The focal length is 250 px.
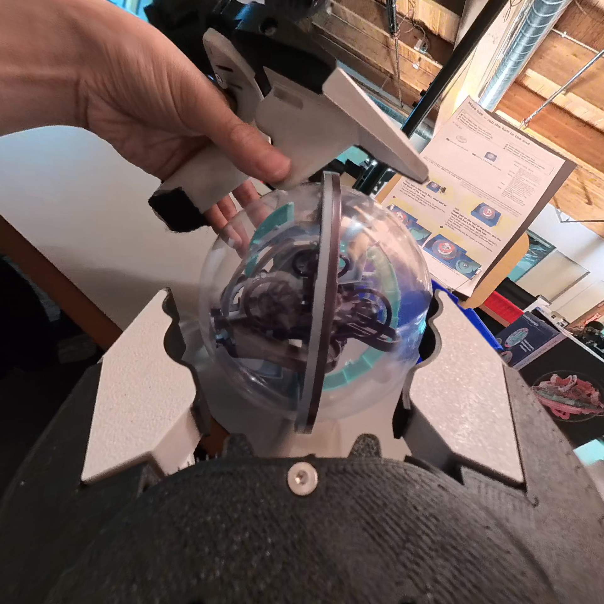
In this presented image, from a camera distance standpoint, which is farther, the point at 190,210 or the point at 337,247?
the point at 190,210

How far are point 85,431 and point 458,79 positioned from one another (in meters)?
5.200

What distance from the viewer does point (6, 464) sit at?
0.450 ft

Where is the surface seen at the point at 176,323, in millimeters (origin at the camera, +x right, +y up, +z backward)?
(-49, -8, -98)

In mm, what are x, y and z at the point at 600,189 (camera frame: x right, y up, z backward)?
(5635, 2122, -4780)

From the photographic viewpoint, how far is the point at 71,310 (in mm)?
185

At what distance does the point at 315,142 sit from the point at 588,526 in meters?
0.154

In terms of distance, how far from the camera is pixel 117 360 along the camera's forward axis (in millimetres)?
80

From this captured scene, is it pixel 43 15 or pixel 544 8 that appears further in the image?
pixel 544 8

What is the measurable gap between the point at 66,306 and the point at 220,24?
20.5 centimetres

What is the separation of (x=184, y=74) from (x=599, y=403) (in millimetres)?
699

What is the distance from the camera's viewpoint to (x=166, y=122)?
0.138m

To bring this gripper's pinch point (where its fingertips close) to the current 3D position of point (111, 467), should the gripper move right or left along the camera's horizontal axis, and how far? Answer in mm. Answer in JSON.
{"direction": "left", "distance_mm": 41}

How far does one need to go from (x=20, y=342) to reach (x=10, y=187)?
14.6 cm

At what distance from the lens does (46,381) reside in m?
0.185

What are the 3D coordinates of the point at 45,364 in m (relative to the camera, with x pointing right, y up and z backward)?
(-0.240, -0.059, -0.237)

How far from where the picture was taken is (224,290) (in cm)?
11.7

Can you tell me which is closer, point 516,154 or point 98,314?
point 98,314

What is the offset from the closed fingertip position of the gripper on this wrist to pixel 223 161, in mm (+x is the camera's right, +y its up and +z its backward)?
(-49, 74, -6)

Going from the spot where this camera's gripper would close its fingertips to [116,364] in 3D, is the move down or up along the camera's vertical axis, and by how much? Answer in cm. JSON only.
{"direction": "down", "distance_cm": 3.4}

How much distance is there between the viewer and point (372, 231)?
11.5 centimetres

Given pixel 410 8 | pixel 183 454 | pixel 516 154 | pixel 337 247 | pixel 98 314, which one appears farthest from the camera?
pixel 410 8

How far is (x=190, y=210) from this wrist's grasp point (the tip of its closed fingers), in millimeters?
91

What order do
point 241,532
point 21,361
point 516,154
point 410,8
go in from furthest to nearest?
point 410,8 → point 516,154 → point 21,361 → point 241,532

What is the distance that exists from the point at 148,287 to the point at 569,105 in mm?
6101

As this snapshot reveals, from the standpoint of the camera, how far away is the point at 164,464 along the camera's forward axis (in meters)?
0.061

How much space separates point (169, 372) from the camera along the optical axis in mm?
76
